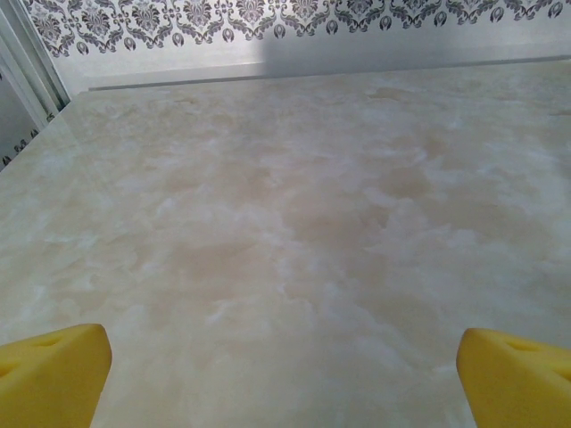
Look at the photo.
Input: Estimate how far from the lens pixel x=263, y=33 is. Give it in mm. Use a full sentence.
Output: Measured from the camera, pixel x=263, y=33 is 400 millimetres away.
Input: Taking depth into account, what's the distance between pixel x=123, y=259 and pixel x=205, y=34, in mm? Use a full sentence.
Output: Pixel x=123, y=259 and pixel x=205, y=34 sit about 297 millimetres from each other.
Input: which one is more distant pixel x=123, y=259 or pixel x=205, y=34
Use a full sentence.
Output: Between pixel x=123, y=259 and pixel x=205, y=34, the more distant from the lens is pixel x=205, y=34.
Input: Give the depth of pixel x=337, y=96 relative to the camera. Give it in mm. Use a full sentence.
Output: The z-distance from the camera to pixel x=337, y=96 is 363 millimetres.
